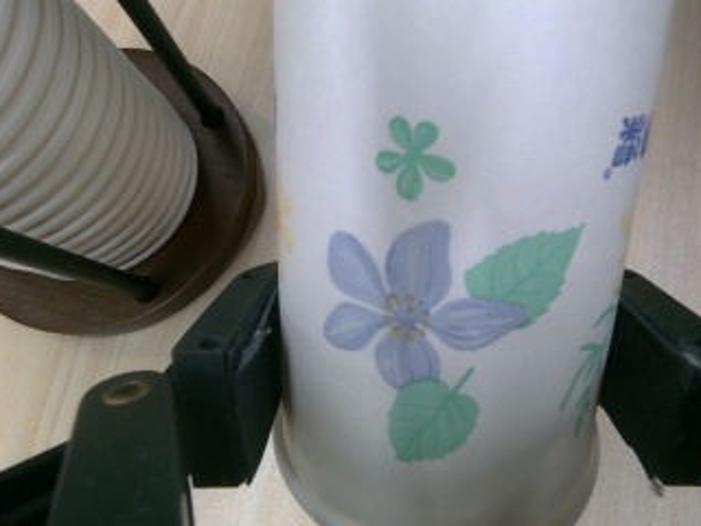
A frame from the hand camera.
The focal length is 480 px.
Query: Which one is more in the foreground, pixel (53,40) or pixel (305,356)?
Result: Pixel (305,356).
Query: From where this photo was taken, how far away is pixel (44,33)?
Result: 4.1 inches.
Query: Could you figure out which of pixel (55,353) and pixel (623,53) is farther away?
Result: Pixel (55,353).
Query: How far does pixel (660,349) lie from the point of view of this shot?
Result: 2.4 inches.
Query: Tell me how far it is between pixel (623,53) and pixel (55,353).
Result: 7.3 inches.
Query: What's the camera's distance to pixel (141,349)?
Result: 6.6 inches.
